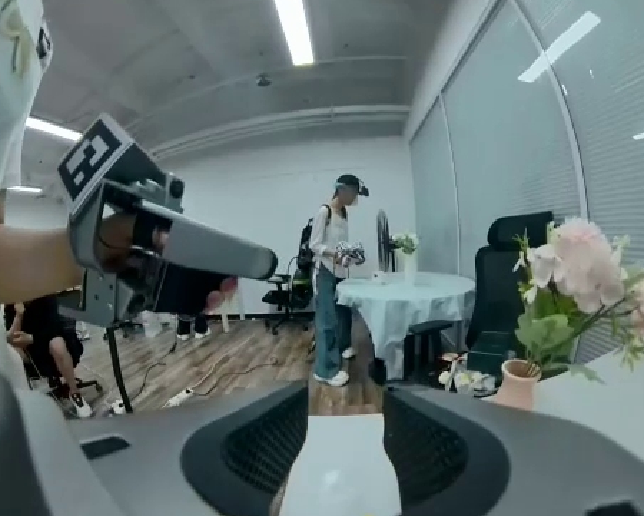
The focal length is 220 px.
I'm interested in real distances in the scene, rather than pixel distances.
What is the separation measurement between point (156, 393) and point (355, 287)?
6.097 feet

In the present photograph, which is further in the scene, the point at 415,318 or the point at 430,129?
the point at 430,129

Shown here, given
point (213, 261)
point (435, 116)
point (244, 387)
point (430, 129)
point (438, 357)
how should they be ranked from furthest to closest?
point (430, 129), point (435, 116), point (244, 387), point (438, 357), point (213, 261)

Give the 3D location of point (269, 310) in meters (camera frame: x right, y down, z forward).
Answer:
(-0.811, 0.794, 3.237)

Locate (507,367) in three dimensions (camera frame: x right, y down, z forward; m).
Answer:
(0.217, 0.127, 0.183)

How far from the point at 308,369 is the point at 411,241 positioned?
4.539 feet

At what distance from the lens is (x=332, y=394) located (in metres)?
1.395

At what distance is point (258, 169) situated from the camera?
3212mm

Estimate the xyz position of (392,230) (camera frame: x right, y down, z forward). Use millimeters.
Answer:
(970, -395, 2875)

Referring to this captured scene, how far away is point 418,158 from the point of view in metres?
2.392

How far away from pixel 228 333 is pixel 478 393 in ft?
9.475

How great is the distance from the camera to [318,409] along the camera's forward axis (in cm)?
125.5

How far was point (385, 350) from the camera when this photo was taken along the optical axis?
1093 mm

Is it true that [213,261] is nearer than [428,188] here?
Yes

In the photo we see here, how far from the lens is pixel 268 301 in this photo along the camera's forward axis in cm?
292.2

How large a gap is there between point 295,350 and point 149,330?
2374mm

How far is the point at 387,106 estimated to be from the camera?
243.6 cm

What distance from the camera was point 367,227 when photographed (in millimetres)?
2952

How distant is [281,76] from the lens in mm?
2548

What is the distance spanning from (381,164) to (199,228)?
319.7 centimetres

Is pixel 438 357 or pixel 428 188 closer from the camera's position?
pixel 438 357

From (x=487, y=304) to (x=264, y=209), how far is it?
9.938 feet

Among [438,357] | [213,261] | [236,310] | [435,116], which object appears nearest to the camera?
[213,261]
